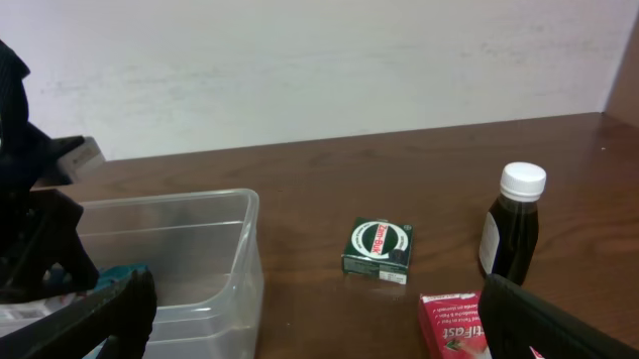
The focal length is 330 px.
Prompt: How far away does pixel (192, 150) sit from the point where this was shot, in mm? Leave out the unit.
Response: 611

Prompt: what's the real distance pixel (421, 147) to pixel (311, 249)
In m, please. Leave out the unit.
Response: 0.288

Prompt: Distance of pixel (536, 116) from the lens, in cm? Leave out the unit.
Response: 61.0

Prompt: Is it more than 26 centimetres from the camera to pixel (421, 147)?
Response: Yes

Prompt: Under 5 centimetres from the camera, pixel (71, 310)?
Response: No

